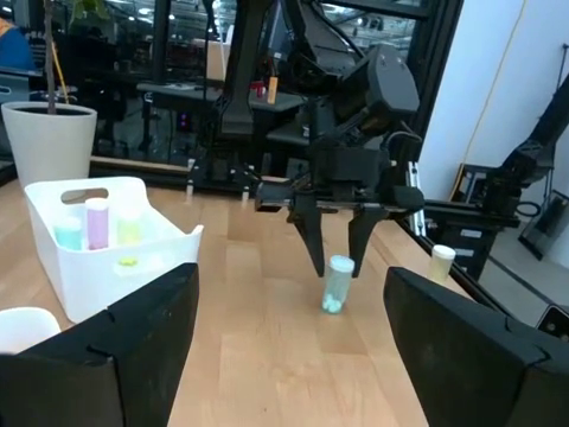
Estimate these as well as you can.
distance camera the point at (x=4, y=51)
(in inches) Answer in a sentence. The distance between the lens and the point at (x=4, y=51) is 72.6 inches.
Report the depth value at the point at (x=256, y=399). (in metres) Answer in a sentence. The camera is separated from the point at (x=256, y=399) by 0.299 metres.
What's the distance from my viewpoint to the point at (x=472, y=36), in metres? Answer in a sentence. The distance from the camera to the point at (x=472, y=36) is 2.574 metres.
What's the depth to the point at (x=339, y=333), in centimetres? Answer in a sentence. Looking through the camera, the point at (x=339, y=333) is about 39.8 centimetres away.
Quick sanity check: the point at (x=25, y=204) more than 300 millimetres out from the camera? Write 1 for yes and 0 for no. 1
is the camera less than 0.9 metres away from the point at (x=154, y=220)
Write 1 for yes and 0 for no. 1
